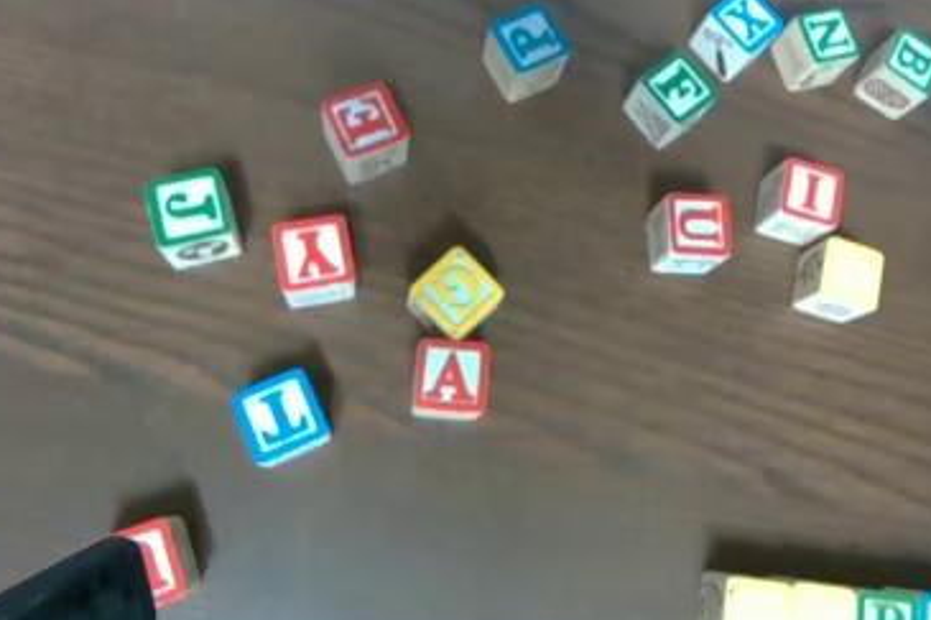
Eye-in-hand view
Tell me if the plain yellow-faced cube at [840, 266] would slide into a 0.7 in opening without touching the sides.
No
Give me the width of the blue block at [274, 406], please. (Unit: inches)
Approx. 1.2 in
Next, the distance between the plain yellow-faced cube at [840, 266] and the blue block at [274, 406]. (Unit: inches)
Approx. 10.4 in
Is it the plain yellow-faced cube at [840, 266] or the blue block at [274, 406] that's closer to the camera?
The blue block
